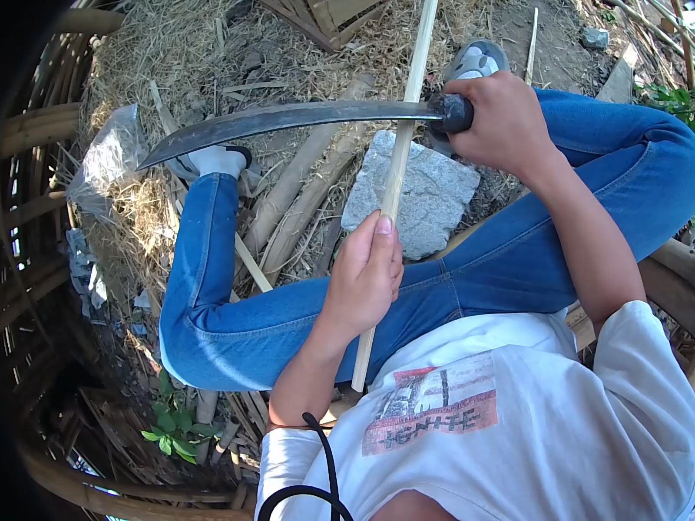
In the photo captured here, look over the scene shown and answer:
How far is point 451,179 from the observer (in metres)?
0.40

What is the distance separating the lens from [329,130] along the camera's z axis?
48.1 cm

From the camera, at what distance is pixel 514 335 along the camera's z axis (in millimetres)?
253

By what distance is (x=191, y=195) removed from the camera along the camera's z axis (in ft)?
1.55

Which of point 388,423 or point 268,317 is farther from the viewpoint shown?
point 268,317

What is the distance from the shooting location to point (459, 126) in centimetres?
18.9

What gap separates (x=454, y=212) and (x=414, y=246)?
0.09 m

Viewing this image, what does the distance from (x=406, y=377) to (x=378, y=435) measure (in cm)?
9.0

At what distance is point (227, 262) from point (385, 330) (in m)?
0.31

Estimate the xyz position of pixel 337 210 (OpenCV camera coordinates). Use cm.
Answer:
(-2.2, -10.7, 56.7)

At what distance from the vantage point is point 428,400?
0.745ft

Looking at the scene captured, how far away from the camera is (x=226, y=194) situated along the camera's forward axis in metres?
0.50

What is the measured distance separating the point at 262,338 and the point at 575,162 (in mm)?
491

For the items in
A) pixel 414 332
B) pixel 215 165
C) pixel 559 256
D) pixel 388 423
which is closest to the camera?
pixel 388 423

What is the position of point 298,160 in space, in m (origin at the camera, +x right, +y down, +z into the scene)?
(-0.101, -0.199, 0.502)

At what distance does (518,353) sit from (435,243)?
27.7 centimetres

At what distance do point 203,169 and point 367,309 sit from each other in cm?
49.6

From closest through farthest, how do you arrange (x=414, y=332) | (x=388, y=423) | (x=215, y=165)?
1. (x=388, y=423)
2. (x=414, y=332)
3. (x=215, y=165)

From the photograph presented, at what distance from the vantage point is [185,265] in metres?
0.40

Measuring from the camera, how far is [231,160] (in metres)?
0.52

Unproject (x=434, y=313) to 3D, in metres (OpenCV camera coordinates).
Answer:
(0.115, 0.071, 0.338)

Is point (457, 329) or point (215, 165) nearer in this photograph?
point (457, 329)
